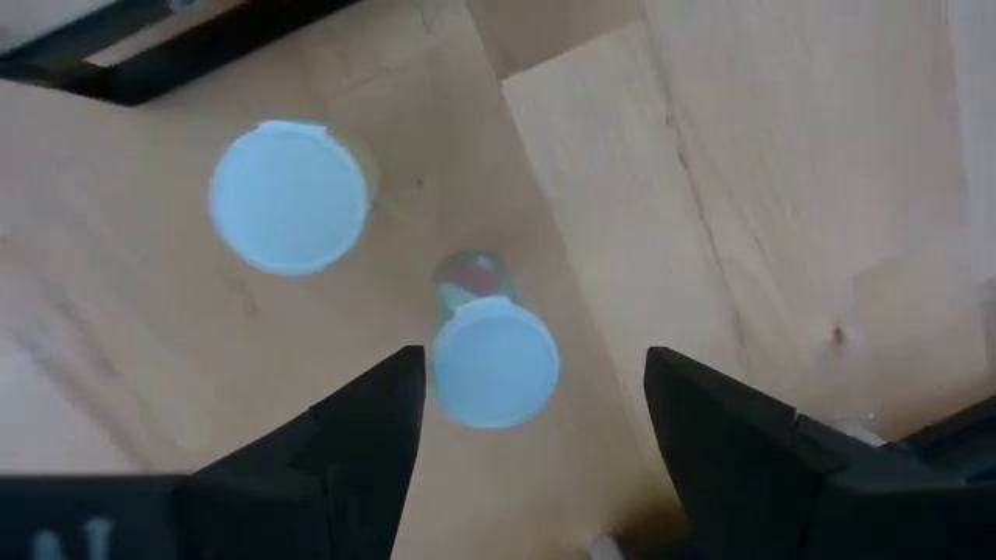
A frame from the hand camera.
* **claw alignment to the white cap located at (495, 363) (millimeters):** left: 11, then up: 5
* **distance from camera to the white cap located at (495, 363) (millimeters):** 99
